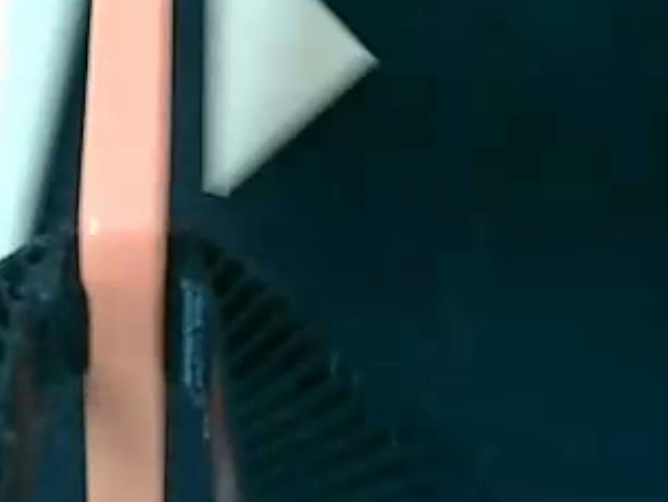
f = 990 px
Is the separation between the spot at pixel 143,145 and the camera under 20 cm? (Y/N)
Y.
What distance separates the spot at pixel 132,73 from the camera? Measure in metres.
Close to 0.124 m.
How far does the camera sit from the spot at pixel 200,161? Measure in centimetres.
17.3 cm from the camera.
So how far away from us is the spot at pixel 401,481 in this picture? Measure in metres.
About 0.094 m.
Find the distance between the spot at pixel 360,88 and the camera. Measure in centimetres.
About 17.2 cm.
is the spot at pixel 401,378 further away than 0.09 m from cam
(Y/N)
Y.
